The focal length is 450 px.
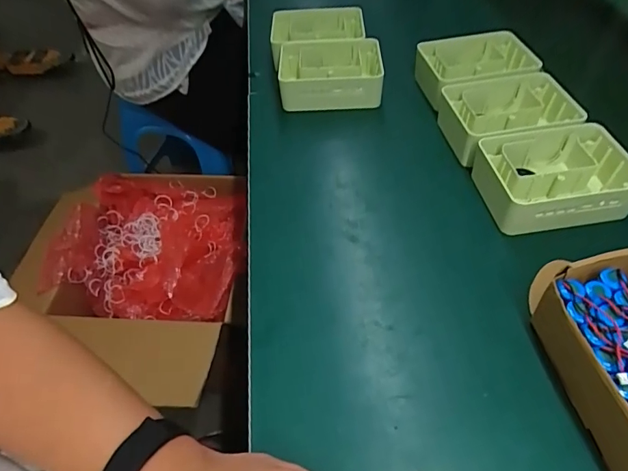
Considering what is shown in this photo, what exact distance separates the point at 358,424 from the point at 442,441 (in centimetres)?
6.5

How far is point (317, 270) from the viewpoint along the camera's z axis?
0.45m

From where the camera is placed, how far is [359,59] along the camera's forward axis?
2.103 feet

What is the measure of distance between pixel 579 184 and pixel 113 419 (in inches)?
19.47

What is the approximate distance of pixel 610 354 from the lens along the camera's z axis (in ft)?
0.99

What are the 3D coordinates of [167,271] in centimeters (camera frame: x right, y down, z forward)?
(-29.6, 7.2, 90.1)

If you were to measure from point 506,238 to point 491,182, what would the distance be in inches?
2.58

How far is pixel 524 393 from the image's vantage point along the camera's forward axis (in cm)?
36.4

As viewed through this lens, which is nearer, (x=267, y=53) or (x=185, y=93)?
(x=267, y=53)

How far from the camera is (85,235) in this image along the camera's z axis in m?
1.00

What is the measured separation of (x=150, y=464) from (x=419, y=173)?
416 millimetres

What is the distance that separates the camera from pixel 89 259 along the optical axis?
3.239 ft

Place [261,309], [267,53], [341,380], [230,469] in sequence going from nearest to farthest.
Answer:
[230,469]
[341,380]
[261,309]
[267,53]

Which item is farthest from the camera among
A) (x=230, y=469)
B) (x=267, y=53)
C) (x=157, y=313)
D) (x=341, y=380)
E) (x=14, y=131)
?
(x=14, y=131)

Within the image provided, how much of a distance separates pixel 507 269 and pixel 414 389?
16.3 cm

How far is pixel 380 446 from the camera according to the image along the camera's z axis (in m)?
0.34

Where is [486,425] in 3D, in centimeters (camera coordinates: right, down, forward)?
(13.5, 14.8, 34.8)

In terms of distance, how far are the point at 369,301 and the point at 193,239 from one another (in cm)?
61.7

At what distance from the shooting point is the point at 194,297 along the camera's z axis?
950 mm

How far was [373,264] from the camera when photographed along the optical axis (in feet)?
1.49

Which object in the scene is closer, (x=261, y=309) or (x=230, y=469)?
(x=230, y=469)

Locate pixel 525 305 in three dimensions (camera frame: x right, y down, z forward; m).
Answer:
(0.198, 0.066, 0.418)

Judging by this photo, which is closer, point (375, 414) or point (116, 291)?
point (375, 414)
